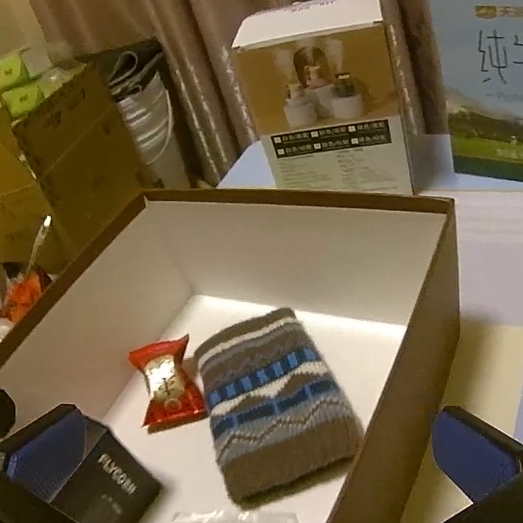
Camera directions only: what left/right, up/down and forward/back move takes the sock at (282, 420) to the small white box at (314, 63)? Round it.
right by 3cm, then up by 27cm, then forward by 9cm
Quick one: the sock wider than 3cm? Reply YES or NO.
YES
